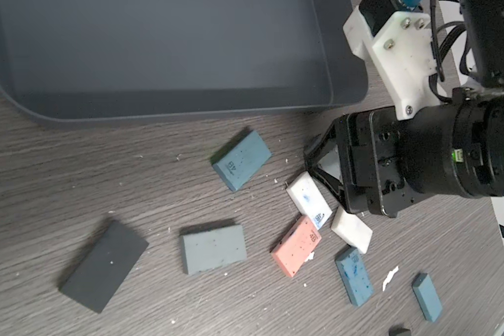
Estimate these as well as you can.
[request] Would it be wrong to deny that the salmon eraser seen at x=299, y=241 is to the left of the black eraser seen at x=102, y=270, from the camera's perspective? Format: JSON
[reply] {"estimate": "no"}
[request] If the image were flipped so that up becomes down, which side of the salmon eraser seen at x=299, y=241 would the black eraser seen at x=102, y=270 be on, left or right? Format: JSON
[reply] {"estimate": "left"}
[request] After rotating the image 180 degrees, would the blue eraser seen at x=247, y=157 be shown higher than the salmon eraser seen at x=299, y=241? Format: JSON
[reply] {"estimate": "no"}
